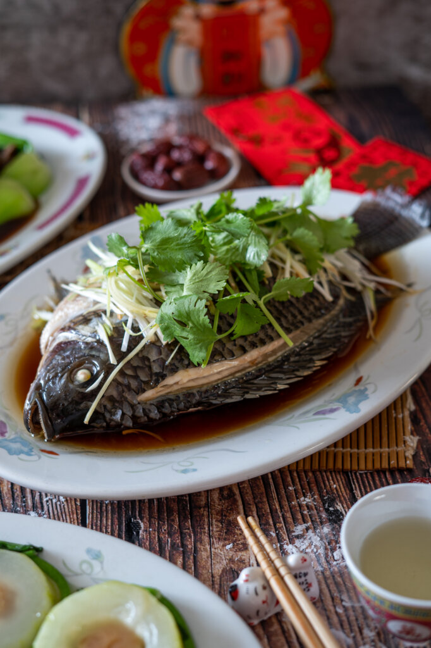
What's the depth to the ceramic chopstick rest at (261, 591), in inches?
The ceramic chopstick rest at (261, 591) sits about 17.3 inches away.
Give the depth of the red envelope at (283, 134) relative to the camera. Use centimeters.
It's roughly 79.0 centimeters from the lens.
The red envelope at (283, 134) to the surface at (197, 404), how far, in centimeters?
Just about 34.8 centimeters.
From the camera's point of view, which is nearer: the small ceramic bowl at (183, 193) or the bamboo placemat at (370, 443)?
Pretty sure it's the bamboo placemat.
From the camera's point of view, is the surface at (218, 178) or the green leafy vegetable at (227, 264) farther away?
Looks like the surface at (218, 178).
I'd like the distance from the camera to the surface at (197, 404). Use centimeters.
53.1 centimeters, roughly.
